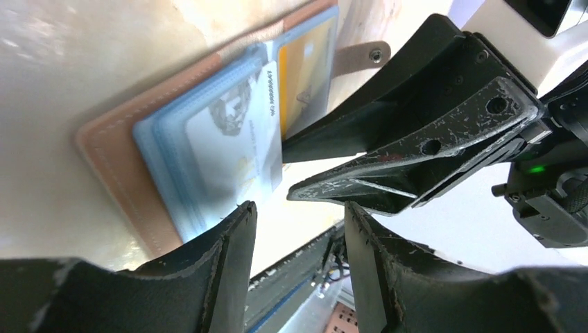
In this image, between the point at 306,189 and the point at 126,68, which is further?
the point at 306,189

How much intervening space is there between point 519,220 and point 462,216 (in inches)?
22.37

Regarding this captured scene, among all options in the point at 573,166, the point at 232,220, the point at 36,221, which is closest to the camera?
the point at 36,221

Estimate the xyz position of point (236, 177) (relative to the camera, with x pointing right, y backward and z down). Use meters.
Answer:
(-0.030, -0.144, 0.005)

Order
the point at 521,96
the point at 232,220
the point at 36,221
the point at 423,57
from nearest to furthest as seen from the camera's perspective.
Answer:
the point at 36,221, the point at 232,220, the point at 521,96, the point at 423,57

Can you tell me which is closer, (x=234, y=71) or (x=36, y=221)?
(x=36, y=221)

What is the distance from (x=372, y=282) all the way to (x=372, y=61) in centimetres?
21.6

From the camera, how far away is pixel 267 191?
18.1 centimetres

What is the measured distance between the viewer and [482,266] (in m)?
0.729

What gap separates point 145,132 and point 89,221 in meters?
0.036

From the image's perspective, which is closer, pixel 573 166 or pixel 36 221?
pixel 36 221

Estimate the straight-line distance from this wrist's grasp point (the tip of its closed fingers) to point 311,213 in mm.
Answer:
177

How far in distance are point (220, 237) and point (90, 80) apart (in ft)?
0.190

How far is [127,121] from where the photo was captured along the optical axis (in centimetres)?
9.6

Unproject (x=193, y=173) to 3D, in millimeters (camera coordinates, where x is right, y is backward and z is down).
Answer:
(-41, -118, 3)

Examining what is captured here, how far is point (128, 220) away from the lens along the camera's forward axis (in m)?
0.112

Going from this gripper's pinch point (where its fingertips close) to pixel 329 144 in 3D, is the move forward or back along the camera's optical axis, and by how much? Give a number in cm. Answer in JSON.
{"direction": "forward", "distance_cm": 4.4}

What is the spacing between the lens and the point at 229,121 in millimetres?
122

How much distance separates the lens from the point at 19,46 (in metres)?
0.067

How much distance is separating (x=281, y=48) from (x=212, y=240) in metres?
0.094

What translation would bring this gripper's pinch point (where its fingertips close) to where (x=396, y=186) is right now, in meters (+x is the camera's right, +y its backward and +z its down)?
(0.059, -0.030, -0.007)

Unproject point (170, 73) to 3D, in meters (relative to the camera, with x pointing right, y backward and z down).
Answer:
(-0.045, -0.104, -0.032)

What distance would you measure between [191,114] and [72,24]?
4.0 cm

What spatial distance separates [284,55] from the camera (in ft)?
0.474

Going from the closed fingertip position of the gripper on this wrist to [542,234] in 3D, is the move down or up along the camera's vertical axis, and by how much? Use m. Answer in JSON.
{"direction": "down", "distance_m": 0.035}

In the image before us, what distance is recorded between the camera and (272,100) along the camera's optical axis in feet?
0.464

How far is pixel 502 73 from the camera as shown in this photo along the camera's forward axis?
14.2 centimetres
